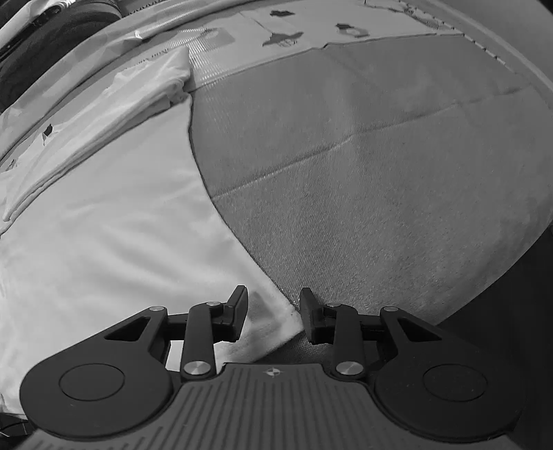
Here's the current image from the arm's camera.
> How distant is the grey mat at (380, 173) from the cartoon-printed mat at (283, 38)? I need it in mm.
323 millimeters
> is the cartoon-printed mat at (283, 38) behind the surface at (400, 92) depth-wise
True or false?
true
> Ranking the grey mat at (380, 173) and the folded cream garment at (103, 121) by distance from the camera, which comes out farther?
the folded cream garment
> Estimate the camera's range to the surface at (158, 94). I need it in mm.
287 millimeters
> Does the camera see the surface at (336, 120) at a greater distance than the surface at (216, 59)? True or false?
false
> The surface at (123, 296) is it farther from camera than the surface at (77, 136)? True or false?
false
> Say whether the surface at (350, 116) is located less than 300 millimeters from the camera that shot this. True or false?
true
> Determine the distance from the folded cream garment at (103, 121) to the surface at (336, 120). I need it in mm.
342 millimeters
